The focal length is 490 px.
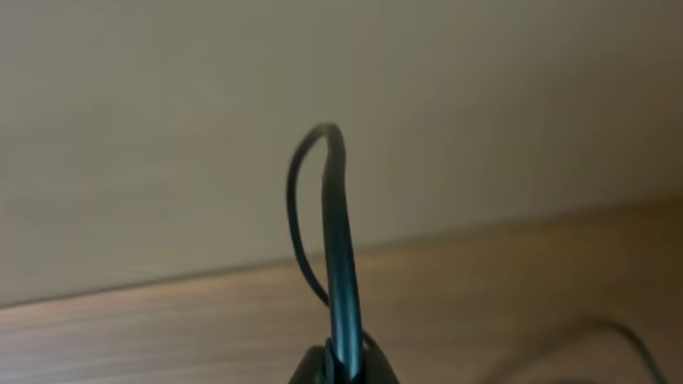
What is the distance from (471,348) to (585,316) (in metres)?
0.125

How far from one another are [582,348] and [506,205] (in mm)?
166

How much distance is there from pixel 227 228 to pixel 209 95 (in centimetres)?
17.2

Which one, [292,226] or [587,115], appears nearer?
[587,115]

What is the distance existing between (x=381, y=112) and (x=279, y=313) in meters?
0.246

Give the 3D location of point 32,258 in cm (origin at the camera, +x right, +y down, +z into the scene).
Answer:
(-30.9, 6.6, 48.8)

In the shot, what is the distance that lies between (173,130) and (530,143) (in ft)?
1.072

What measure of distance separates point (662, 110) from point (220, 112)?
16.17 inches

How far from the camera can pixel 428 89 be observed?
39.6 centimetres

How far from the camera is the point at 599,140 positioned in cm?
48.3

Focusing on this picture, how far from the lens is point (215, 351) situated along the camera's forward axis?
19.62 inches

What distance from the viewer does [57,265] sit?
19.82 inches

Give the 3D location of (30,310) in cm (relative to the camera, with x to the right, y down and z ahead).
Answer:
(-34.4, 13.2, 53.9)

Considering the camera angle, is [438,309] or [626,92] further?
[438,309]

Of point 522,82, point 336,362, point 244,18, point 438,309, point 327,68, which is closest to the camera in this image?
point 336,362

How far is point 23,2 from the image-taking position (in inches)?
11.42

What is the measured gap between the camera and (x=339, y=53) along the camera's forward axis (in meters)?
0.354

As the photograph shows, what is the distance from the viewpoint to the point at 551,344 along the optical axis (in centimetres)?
48.1

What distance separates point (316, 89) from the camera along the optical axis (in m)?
0.378

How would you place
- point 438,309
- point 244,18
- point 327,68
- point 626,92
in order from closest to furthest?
point 244,18 < point 327,68 < point 626,92 < point 438,309

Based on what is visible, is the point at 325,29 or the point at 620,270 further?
the point at 620,270

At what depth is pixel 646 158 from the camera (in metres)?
0.520

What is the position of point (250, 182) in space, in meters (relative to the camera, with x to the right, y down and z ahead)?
(-0.084, -0.008, 0.452)
